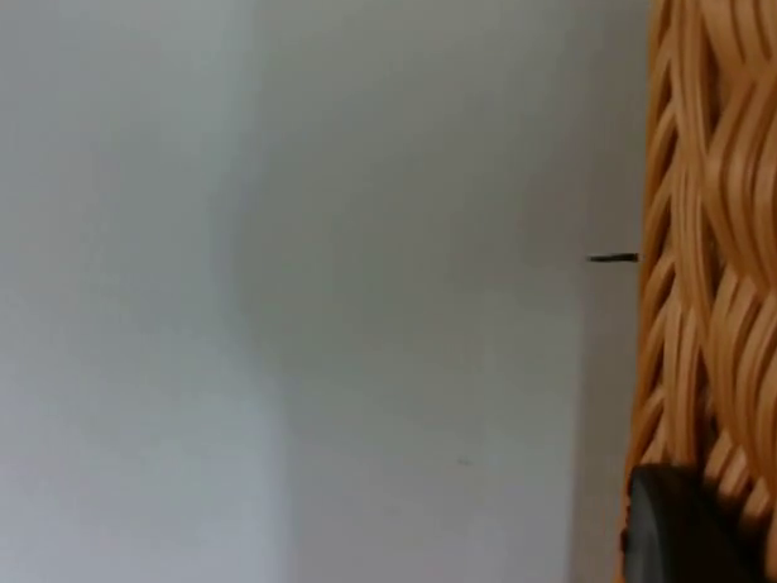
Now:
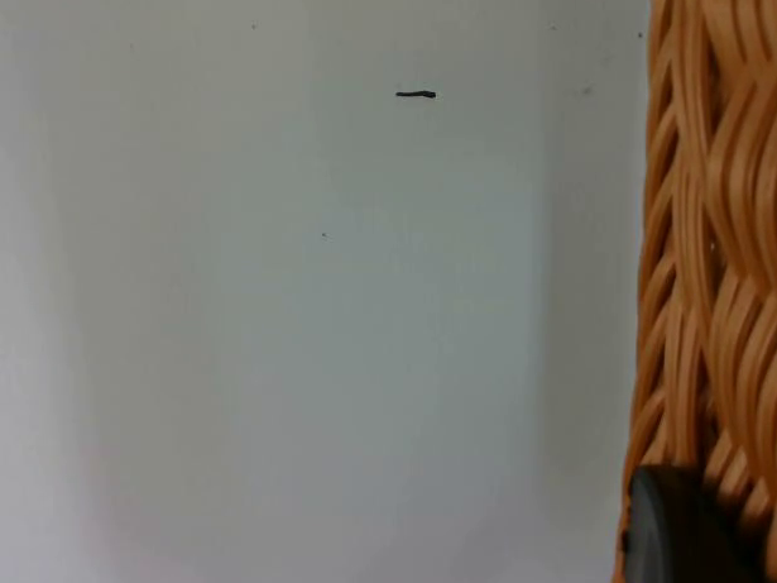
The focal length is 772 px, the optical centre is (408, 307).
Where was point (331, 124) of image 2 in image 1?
[489, 302]
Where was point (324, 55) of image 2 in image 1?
[488, 203]
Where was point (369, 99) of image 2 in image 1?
[545, 265]
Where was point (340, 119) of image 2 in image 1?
[502, 295]
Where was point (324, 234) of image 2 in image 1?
[464, 460]
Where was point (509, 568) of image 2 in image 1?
out of view
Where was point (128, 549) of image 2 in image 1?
out of view
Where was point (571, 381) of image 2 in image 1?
out of view
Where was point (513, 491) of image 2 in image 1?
out of view
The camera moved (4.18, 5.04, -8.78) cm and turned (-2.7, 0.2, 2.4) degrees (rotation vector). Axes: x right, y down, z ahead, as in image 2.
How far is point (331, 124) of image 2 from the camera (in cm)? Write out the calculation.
Same point in image 1: (489, 302)
Lens distortion: small
With the camera's turn undone = (489, 302) rotated by (2.7, -0.2, -2.4) degrees = (485, 262)
Parallax in x = 485 - 331 = 154 px
Pixels from centre = 485 - 408 = 77 px
Depth = (focal length * move right - pixels from centre * move ahead) / parallax = (772 * 4.18 - 77 * (-8.78)) / 154 = (3226.96 - (-676.06)) / 154 = 3903.02 / 154 = 25.3 cm
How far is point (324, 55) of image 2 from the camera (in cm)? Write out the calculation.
Same point in image 1: (488, 203)
Lens distortion: small
With the camera's turn undone = (488, 203) rotated by (2.7, -0.2, -2.4) degrees = (481, 163)
Parallax in x = 481 - 324 = 157 px
Pixels from centre = 481 - 408 = 73 px
Depth = (focal length * move right - pixels from centre * move ahead) / parallax = (772 * 4.18 - 73 * (-8.78)) / 157 = (3226.96 - (-640.94)) / 157 = 3867.9 / 157 = 24.6 cm
